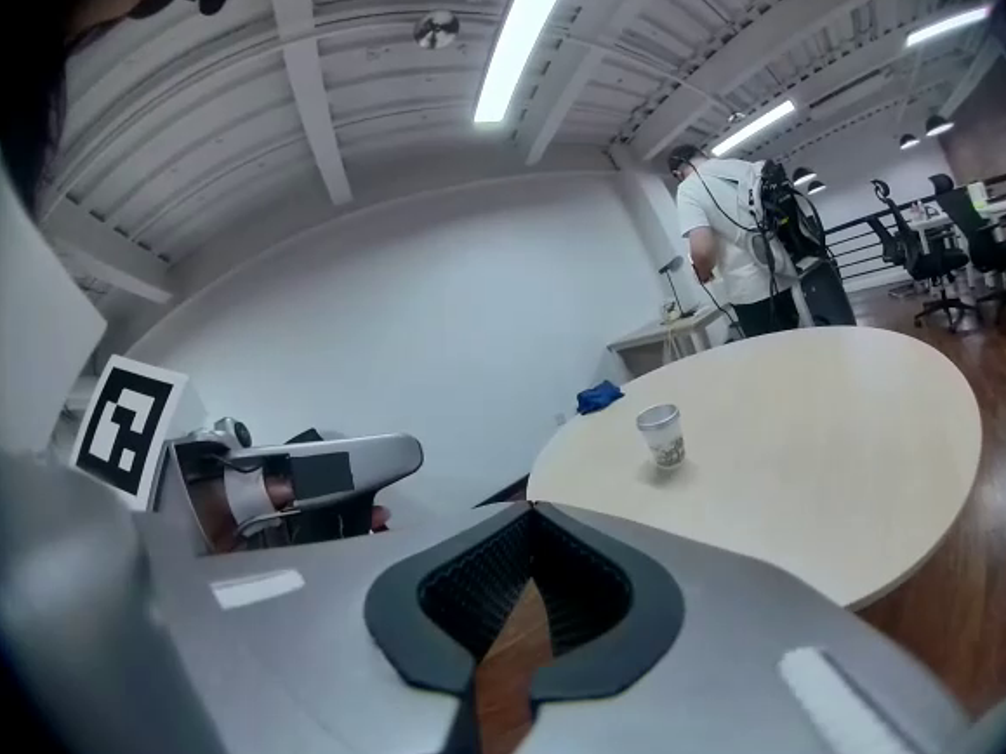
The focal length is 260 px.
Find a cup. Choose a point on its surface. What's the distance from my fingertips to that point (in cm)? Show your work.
Where the fingertips would meet: at (523, 504), depth: about 10.7 cm
Cup: at (661, 436), depth: about 37.9 cm
Forward = object depth - fingertip depth = 37.9 - 10.7 = 27.2 cm
Right of the fingertips: about 19.5 cm
Down from the fingertips: about 3.2 cm
Distance = sqrt(forward^2 + right^2 + down^2) = sqrt(27.2^2 + 19.5^2 + 3.2^2) = 33.6 cm
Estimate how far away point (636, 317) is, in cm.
249.4
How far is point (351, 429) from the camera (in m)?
1.571
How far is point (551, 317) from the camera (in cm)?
214.6
